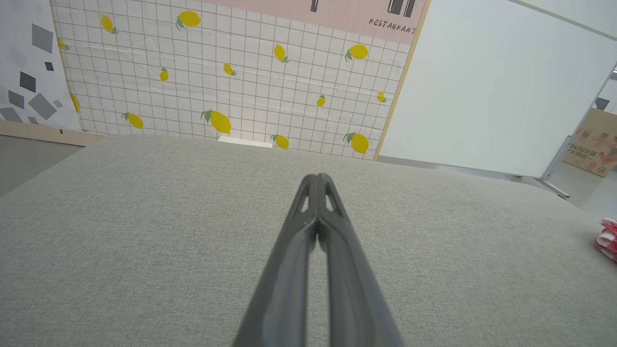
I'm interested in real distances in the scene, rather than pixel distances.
range the point at <114, 32> to the point at <531, 175> ... 210.3 cm.
range the point at <360, 109> to the point at <230, 171> ... 69.8 cm.
range the point at <247, 45> to the point at <435, 69> ... 78.9 cm.
the point at <531, 175> depth ... 132.1 cm.
camera-to-point at <339, 154> distance ... 102.6 cm.
the point at <435, 69> z distance from camera ... 101.0 cm.
